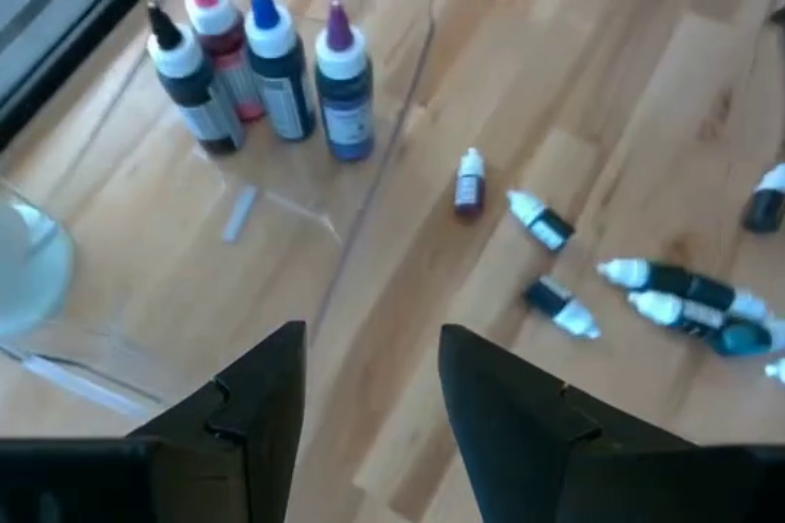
Q1. Does moving the red-labelled bottle @ (220, 44) rightward, as the camera sees it, eat into the gap between it and the bottle cap @ (342, 58)?
A1. yes

Q2. Would a sideways shift to the camera's left take the gripper toward or away from the blue-tipped bottle @ (274, 42)?
A2. toward

Q3. To drag the blue-tipped bottle @ (274, 42) toward the centre of the photo, which way should it be pulled, right or left?
A3. right

Q4. To place a caption next to the red-labelled bottle @ (220, 44) inside the gap between the red-labelled bottle @ (220, 44) and the gripper, should it sit to the right or left of the red-labelled bottle @ (220, 44)?
A4. right

